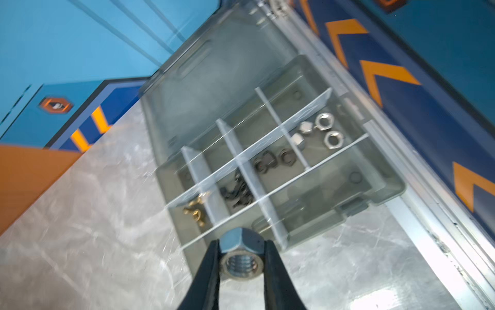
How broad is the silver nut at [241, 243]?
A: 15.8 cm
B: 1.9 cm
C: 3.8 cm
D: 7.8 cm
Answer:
B
